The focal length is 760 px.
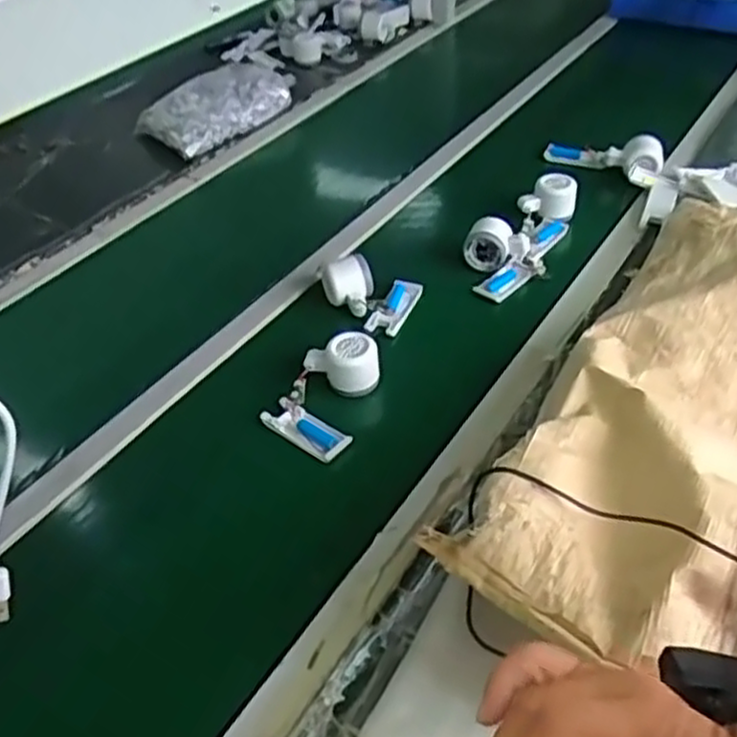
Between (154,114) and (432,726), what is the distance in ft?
3.729

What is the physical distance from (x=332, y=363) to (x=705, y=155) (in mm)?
721

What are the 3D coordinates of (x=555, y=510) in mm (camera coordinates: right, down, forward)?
(142, 108, 576)

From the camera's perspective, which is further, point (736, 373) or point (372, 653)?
point (736, 373)

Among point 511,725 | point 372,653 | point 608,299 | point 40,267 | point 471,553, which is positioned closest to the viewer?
point 511,725

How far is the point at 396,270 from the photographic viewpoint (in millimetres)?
993

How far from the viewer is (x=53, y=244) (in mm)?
1131

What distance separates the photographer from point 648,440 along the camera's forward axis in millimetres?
622

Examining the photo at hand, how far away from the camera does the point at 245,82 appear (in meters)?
1.383

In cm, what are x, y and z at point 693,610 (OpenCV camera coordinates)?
(22.7, 16.9, 53.0)

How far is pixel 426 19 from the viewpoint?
165.8 centimetres

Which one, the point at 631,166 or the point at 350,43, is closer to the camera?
the point at 631,166

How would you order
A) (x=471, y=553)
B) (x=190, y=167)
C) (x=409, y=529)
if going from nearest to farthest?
(x=471, y=553), (x=409, y=529), (x=190, y=167)

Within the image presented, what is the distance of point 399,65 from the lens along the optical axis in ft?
5.446

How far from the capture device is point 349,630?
0.646m

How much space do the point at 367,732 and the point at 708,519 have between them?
30.0 cm

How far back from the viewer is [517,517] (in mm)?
566

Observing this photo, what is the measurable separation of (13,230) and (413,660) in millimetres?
909

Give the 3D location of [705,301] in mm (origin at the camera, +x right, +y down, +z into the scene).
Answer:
(349, -69, 786)

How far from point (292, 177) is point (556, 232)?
1.819ft

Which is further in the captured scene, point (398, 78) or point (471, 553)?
point (398, 78)

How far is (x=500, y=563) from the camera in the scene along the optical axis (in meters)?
0.552

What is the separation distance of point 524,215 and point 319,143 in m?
0.921
